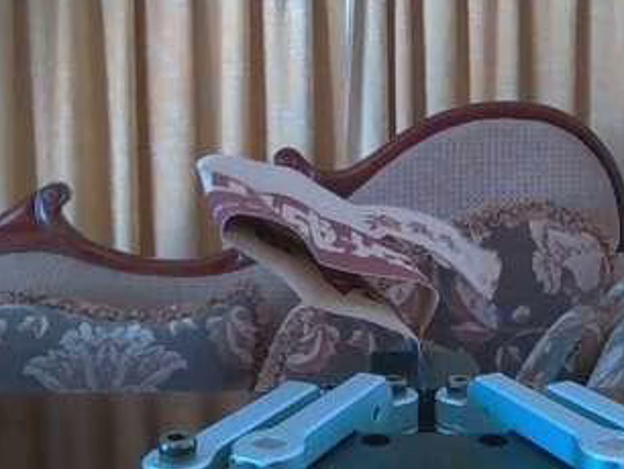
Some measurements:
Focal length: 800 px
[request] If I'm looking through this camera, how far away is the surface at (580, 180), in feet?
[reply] 5.9
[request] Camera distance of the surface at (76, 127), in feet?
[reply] 8.0
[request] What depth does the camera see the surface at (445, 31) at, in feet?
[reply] 7.7
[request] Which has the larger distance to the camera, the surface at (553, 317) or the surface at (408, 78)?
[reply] surface at (408, 78)
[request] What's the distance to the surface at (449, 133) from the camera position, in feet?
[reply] 6.1
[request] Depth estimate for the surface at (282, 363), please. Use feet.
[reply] 5.4
